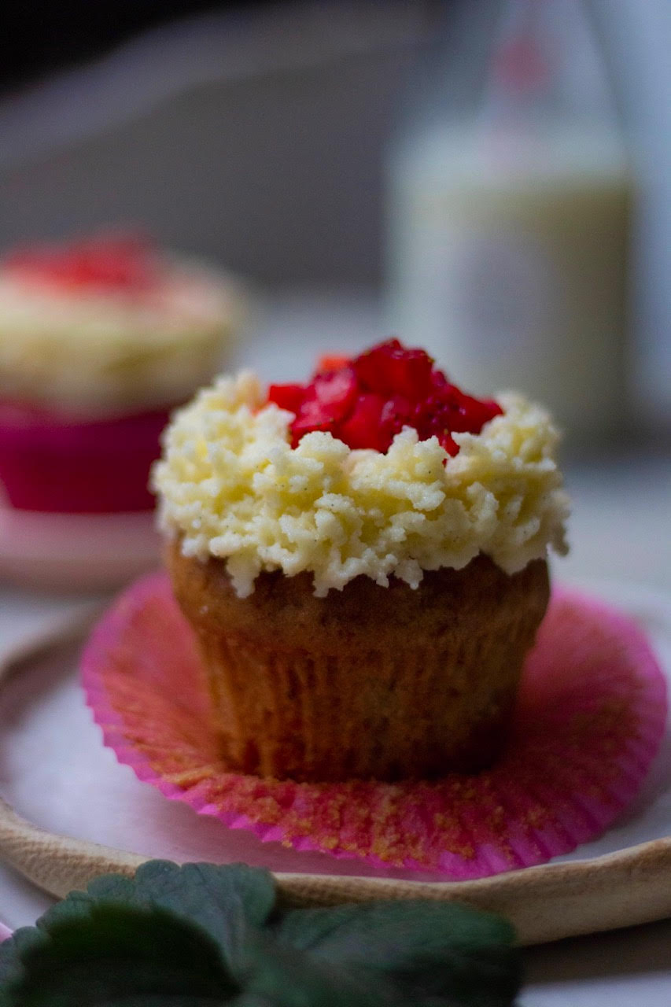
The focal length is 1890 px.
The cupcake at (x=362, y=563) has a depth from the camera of 320 mm.
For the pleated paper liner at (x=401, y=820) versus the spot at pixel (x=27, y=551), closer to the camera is the pleated paper liner at (x=401, y=820).
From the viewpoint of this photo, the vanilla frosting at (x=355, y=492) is 322 mm away.
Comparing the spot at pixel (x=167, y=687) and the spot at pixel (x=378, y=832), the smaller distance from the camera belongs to the spot at pixel (x=378, y=832).
